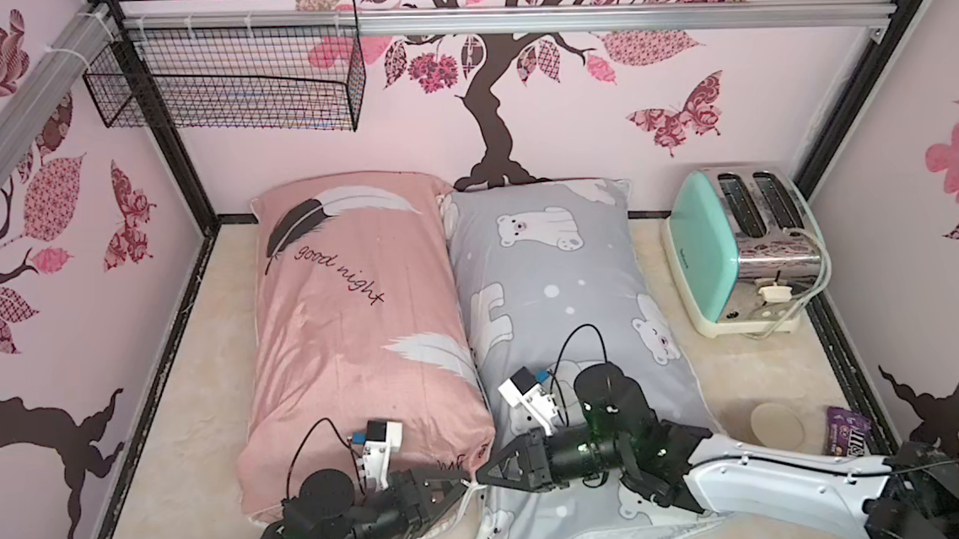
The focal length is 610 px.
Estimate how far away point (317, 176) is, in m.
1.20
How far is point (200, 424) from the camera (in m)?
0.96
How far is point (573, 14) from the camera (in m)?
0.95
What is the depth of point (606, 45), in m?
1.02
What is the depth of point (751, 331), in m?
1.04
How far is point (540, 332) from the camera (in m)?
0.89
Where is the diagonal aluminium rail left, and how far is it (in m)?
(88, 36), 0.846 m
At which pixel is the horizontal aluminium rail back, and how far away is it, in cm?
(251, 18), 92.7 cm
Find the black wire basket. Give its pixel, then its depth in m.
(238, 68), 0.978 m
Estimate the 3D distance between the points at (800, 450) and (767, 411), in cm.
6.5
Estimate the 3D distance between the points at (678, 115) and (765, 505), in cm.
78.0
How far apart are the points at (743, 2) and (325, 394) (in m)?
0.87
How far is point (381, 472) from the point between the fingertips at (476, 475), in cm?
11.5
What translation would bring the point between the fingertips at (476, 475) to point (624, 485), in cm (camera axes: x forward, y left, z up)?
-10.3, -15.8, 2.3
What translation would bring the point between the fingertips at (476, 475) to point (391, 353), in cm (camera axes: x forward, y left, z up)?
10.6, 11.8, 13.6
